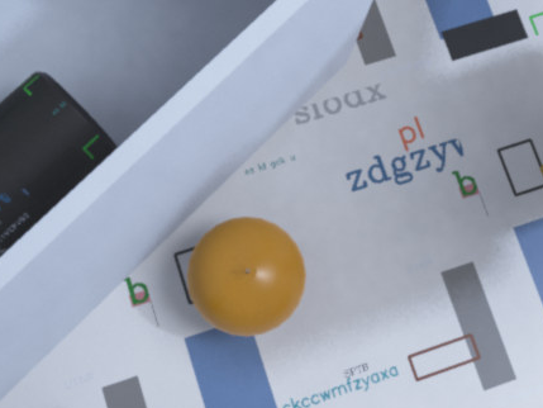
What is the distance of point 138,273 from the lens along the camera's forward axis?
0.540 meters

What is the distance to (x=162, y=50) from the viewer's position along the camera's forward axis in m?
0.562

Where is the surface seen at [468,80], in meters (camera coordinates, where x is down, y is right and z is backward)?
(-0.088, 0.141, -0.572)

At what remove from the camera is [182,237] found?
545 mm

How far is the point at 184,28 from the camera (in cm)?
56.5

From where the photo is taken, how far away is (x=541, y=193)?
0.561 m

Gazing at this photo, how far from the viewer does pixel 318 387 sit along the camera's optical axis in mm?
533

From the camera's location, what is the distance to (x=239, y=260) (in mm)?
477

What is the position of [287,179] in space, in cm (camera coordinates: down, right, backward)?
(-1.7, 1.1, -55.5)

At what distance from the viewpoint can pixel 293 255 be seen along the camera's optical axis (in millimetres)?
490

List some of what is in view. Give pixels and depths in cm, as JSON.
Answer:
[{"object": "can", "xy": [9, 170], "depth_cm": 47.1}]
